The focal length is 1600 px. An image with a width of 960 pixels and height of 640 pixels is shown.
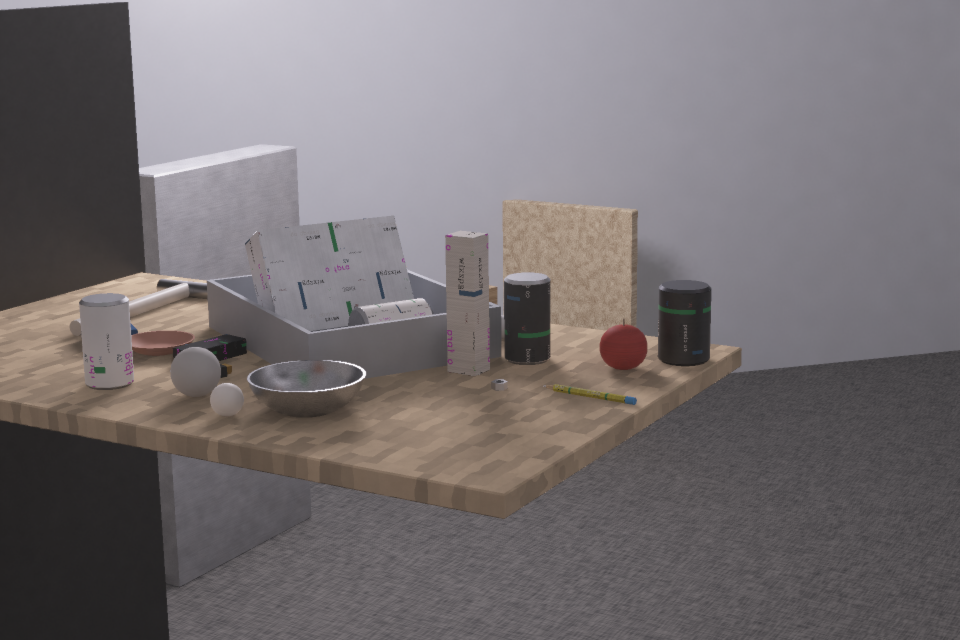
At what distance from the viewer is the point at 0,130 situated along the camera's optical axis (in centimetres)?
258.8

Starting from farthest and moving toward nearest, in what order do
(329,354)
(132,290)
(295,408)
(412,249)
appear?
(412,249), (132,290), (329,354), (295,408)

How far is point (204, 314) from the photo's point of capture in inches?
102.00

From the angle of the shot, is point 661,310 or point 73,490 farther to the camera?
point 73,490

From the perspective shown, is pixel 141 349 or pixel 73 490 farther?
pixel 73 490

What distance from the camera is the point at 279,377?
2.11 m

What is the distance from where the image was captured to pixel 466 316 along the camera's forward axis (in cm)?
219.9

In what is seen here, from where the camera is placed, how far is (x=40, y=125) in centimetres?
266.2

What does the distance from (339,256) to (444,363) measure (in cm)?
26.0

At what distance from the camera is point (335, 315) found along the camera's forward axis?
236.9 centimetres

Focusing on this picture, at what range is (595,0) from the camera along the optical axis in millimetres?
4945

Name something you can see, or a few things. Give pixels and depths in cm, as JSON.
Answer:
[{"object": "bowl", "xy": [160, 342], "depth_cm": 239.8}]

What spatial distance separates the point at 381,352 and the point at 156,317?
0.53 metres

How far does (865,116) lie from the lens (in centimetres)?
531.1

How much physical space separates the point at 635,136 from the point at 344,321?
9.392 ft

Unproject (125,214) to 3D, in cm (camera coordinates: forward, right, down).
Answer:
(286.3, -63.5, -18.9)

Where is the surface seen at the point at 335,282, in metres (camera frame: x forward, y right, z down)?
(2.383, -0.216, -0.056)

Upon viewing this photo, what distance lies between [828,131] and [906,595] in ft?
6.92
